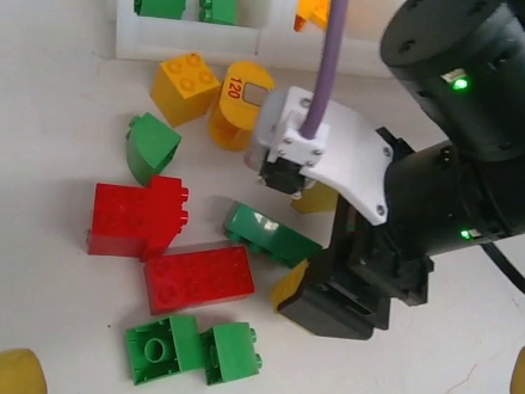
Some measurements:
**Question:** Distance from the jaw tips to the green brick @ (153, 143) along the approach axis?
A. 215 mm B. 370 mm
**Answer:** A

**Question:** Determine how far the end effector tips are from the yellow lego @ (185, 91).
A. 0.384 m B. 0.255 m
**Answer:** B

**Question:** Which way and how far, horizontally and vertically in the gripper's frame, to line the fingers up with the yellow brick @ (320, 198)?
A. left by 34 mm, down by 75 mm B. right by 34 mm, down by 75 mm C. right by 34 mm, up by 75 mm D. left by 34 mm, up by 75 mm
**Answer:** B

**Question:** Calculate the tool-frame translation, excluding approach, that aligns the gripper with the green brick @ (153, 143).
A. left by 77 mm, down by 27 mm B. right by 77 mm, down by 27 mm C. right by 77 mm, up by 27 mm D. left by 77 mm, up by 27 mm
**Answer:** A

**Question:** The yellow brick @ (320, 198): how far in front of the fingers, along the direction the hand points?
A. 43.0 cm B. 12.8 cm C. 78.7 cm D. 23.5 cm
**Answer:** D

